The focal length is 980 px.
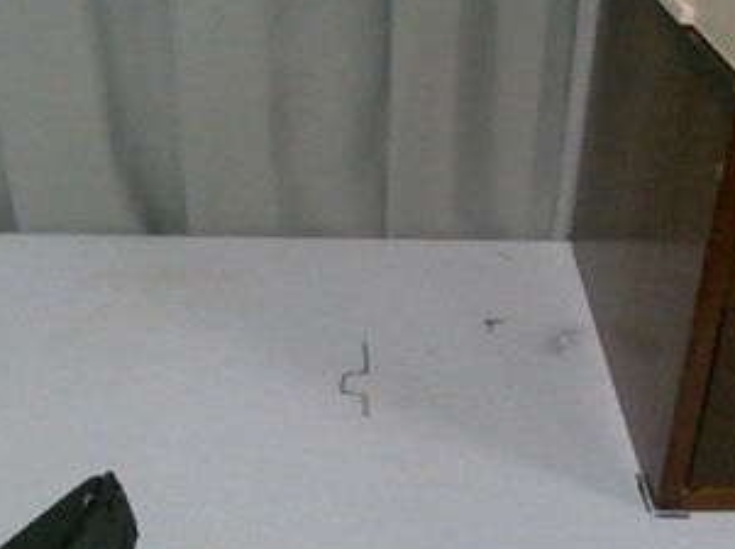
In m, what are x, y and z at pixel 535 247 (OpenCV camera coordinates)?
(0.122, -0.019, 0.697)

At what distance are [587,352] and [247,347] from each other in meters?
0.203

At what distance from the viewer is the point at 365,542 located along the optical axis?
0.440 meters

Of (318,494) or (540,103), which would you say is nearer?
(318,494)

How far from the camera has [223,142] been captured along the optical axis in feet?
2.136

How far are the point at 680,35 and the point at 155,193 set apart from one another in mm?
388

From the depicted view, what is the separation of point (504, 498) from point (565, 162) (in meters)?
0.269

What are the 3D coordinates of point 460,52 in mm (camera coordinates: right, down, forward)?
(59, -140, 612)

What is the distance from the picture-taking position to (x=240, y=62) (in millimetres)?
621

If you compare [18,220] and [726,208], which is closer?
[726,208]

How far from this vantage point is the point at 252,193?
26.47 inches

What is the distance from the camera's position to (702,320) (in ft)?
1.316

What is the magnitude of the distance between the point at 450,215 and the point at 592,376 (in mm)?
172

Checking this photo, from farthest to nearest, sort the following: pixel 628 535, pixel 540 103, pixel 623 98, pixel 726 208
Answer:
pixel 540 103 > pixel 623 98 > pixel 628 535 > pixel 726 208

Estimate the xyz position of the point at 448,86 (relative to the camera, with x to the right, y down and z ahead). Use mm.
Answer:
(52, -120, 624)

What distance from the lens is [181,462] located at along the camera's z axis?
1.614 ft

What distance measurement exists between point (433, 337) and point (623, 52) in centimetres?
20.0

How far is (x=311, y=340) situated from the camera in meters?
0.591

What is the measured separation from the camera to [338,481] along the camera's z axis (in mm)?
477

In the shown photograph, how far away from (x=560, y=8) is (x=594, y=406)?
0.809 feet

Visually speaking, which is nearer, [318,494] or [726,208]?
[726,208]

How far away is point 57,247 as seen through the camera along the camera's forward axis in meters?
0.688

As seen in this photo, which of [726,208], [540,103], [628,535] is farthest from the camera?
[540,103]
